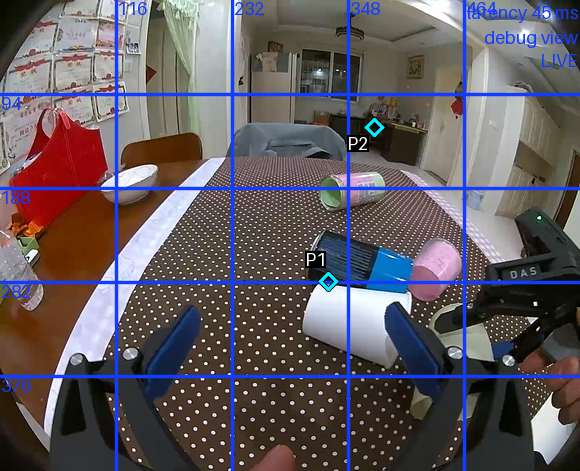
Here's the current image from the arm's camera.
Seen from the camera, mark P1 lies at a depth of 238 mm.
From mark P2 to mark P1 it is 4444 mm.
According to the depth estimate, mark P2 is 3703 mm from the camera.
